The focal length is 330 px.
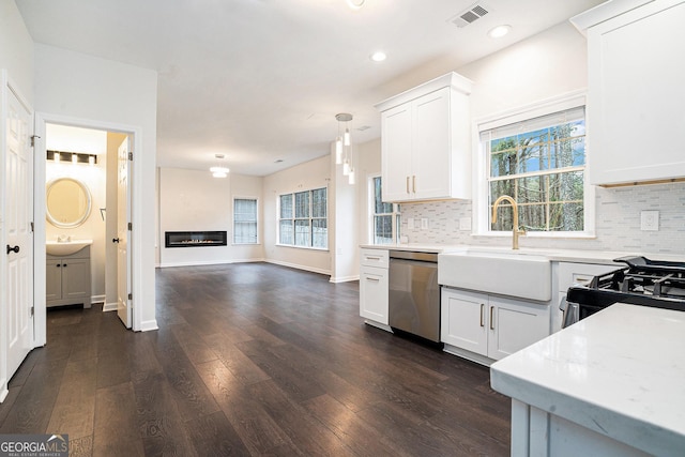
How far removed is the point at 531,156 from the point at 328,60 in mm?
2134

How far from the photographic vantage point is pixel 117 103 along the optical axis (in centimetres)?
335

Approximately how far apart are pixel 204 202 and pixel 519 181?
28.0 ft

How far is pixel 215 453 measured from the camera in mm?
1604

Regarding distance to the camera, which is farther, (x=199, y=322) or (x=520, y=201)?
(x=199, y=322)

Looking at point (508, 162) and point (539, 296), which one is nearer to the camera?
point (539, 296)

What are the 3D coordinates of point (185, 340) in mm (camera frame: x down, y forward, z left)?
(1064, 3170, 1485)

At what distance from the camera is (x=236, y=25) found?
9.05 ft

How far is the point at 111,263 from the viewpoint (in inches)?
171

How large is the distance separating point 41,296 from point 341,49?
357 centimetres

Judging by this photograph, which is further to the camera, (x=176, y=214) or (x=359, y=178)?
(x=176, y=214)

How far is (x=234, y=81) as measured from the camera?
3.84 m

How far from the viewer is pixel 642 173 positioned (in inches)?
80.7

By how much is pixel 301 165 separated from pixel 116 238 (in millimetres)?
5023

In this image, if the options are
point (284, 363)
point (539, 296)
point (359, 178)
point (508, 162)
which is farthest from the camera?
point (359, 178)

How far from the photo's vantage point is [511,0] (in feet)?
8.05

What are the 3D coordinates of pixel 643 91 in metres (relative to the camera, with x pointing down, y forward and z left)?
(-0.84, 2.04, -1.84)

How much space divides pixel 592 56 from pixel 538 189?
1.05 meters

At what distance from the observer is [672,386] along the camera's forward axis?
44 centimetres

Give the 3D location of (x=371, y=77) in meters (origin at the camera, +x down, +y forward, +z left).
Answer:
(-1.69, 3.75, -0.33)

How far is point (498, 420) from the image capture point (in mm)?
1860

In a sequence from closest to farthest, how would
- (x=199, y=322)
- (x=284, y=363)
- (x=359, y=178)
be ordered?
(x=284, y=363) → (x=199, y=322) → (x=359, y=178)

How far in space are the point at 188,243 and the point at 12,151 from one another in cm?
727
